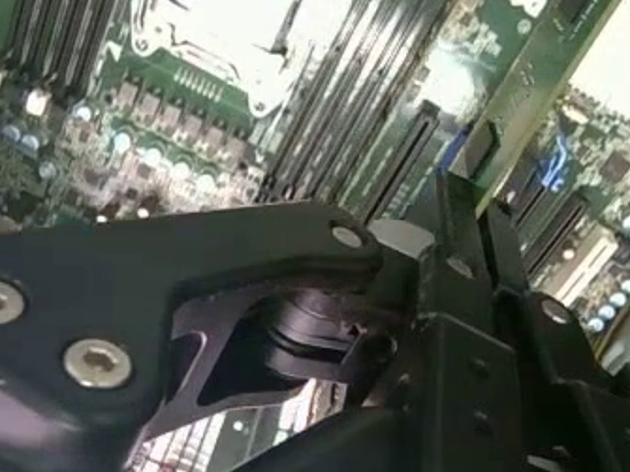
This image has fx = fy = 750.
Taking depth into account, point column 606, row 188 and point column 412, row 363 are 11in apart.
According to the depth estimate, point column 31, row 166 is 15in from the camera.
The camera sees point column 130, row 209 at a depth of 15in.
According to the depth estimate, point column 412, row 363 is 4in from the camera.
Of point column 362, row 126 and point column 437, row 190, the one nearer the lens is point column 437, row 190.
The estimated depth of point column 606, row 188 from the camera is 13in.
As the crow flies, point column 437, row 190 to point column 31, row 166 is 11in.
